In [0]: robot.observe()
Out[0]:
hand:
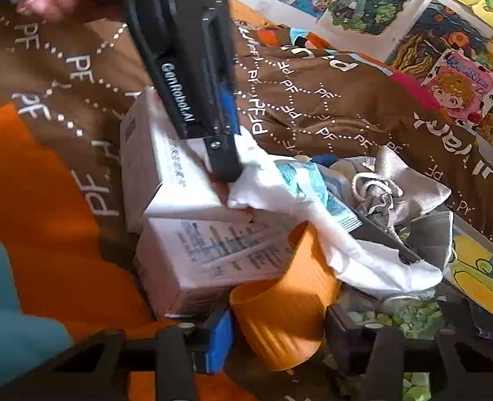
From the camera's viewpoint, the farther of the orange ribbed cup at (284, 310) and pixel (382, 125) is pixel (382, 125).
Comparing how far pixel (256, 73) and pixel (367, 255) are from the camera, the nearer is pixel (367, 255).
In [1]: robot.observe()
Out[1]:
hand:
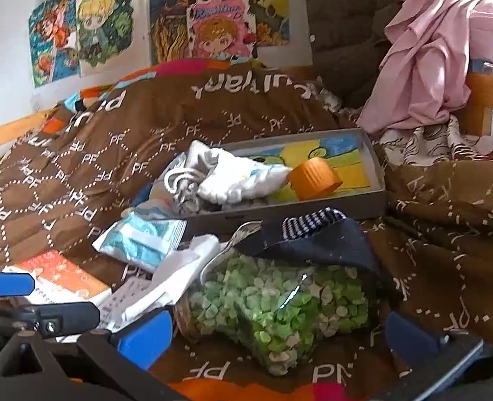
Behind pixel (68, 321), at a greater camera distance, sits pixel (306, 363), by 0.066 meters.
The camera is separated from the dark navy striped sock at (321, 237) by 0.243 meters.
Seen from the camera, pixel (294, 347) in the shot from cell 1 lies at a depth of 0.227 meters.
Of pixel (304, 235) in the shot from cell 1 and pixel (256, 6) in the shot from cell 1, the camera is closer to pixel (304, 235) in the shot from cell 1.
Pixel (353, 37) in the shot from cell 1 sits 0.795 meters from the camera.
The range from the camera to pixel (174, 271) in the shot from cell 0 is 0.164 meters.
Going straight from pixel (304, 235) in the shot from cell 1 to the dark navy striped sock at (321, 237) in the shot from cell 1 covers 0.013 meters.
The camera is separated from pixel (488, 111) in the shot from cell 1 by 0.431 meters.
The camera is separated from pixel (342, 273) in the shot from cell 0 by 0.177 meters.
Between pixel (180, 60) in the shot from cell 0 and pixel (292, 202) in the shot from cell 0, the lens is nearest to pixel (180, 60) in the shot from cell 0.
